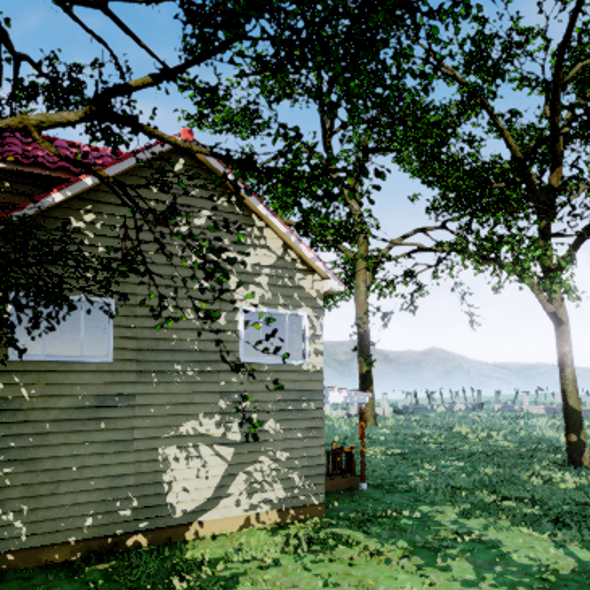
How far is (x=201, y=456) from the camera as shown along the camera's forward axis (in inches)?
474

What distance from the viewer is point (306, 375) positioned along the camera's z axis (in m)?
13.8

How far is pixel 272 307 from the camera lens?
13.5 meters

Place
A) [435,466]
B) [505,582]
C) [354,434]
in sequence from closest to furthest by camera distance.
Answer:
[505,582] → [435,466] → [354,434]

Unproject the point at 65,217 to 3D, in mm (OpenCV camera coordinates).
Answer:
(-4899, -1602, 11375)

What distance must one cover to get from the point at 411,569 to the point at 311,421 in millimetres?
4851

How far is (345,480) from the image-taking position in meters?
16.7

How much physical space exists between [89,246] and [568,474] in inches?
685

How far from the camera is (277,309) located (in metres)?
13.6

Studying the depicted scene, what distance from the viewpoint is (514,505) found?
46.8ft

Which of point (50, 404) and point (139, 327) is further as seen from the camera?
point (139, 327)

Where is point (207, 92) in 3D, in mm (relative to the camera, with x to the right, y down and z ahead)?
(-1814, -4170, 11263)

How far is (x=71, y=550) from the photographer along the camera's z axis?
10438mm

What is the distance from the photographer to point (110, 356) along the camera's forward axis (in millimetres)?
11391

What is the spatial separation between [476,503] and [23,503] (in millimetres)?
11711

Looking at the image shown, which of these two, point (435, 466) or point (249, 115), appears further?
point (249, 115)

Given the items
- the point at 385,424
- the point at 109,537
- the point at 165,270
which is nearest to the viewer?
the point at 109,537

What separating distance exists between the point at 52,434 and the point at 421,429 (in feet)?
87.1

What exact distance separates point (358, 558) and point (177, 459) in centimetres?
459

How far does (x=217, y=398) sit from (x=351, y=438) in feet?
63.1

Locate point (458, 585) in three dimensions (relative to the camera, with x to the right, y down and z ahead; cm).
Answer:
(291, 521, 876)

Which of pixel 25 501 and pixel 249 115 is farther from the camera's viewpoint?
pixel 249 115

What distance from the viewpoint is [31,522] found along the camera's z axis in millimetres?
10169
